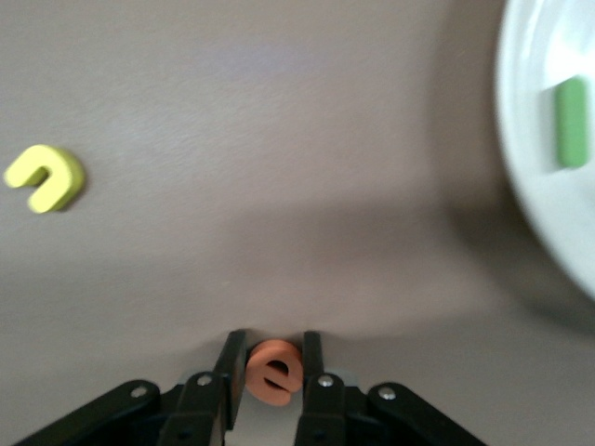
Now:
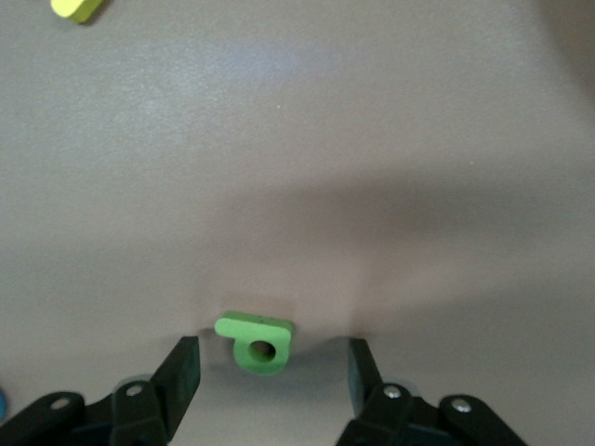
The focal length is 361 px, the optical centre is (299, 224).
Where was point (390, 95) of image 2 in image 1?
[324, 277]
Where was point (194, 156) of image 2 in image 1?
[154, 322]
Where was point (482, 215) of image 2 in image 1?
[409, 378]
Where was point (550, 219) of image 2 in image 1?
[469, 383]
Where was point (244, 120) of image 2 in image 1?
[197, 293]
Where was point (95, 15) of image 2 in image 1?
[69, 203]
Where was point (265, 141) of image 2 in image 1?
[216, 312]
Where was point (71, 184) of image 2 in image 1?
[41, 341]
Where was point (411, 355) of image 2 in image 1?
out of view
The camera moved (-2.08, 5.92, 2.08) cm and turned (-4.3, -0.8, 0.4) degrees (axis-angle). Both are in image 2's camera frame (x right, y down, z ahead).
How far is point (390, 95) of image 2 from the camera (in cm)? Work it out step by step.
Match in image 1: (324, 277)
Lens distortion: small
Without the rotation = (324, 277) rotated by (4.3, 0.8, -0.4) degrees = (329, 249)
Disparity in y = 249 - 95 = 154 px
Pixels from centre = 249 - 224 = 25 px
Depth = (focal length · move down - pixels from centre · move ahead) / disparity = (361 · 5.92 - 25 · 2.08) / 154 = (2137.12 - 52) / 154 = 2085.12 / 154 = 13.5 cm
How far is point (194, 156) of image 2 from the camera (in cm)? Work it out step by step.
Match in image 1: (154, 322)
Lens distortion: small
Without the rotation = (154, 322) rotated by (4.3, 0.8, -0.4) degrees = (163, 294)
Disparity in y = 294 - 156 = 138 px
Pixels from centre = 294 - 224 = 70 px
Depth = (focal length · move down - pixels from centre · move ahead) / disparity = (361 · 5.92 - 70 · 2.08) / 138 = (2137.12 - 145.6) / 138 = 1991.52 / 138 = 14.4 cm
